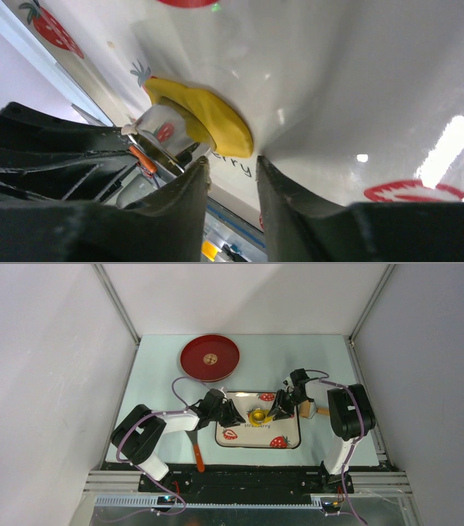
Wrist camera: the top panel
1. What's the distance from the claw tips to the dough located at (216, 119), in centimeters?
Around 3.0cm, I'd say.
